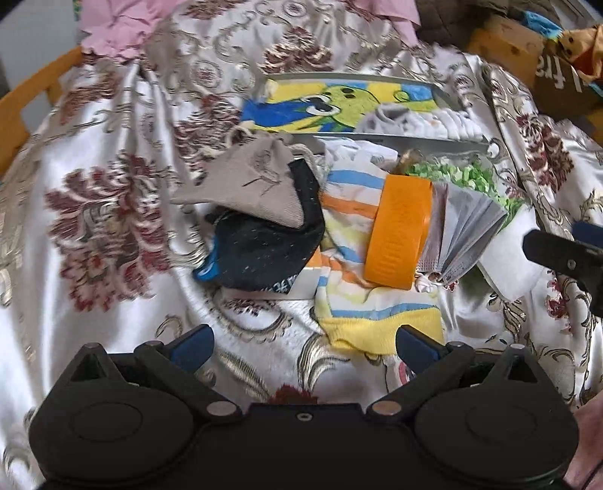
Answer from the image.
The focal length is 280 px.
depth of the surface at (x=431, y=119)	352 millimetres
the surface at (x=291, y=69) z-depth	513 millimetres
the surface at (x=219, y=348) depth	175 millimetres
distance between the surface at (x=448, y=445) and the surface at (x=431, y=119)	426 millimetres
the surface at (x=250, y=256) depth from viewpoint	198 millimetres
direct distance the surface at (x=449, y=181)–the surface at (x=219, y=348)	287 millimetres
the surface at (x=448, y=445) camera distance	43 millimetres
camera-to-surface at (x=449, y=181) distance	282 millimetres
